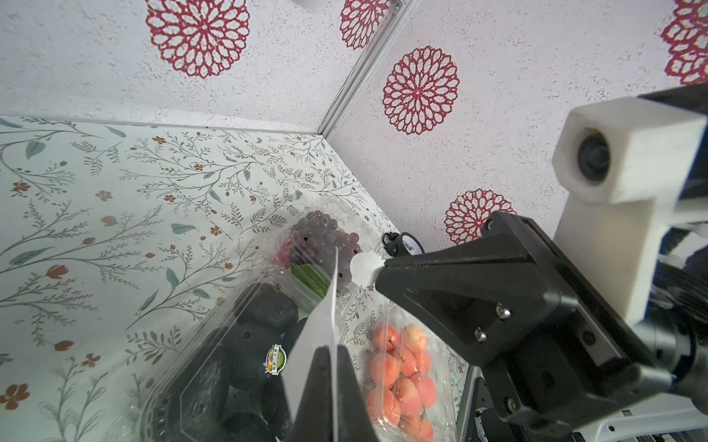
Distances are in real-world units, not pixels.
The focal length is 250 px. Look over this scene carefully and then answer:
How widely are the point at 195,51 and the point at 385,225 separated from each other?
551 mm

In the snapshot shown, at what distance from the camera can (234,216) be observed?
0.418m

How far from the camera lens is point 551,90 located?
52.6cm

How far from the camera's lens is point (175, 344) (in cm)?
27.2

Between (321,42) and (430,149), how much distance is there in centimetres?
38.4

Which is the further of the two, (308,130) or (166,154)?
(308,130)

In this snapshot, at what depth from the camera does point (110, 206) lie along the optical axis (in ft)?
1.045

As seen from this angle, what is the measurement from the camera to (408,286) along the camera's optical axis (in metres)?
0.132

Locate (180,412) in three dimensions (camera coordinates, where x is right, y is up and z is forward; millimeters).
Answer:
(-121, -142, 193)

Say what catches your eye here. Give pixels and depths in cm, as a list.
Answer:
- small white disc (361, 268): 14.1 cm

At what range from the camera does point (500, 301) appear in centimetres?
11.1

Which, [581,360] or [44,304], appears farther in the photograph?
[44,304]

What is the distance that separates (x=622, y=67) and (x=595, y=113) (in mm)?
623

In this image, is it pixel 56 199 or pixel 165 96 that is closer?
pixel 56 199

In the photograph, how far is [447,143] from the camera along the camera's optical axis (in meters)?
0.669

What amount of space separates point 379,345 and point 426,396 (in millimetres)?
90

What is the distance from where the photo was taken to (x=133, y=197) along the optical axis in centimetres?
34.1

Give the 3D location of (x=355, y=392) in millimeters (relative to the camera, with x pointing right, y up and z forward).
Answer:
(5, -46, 70)
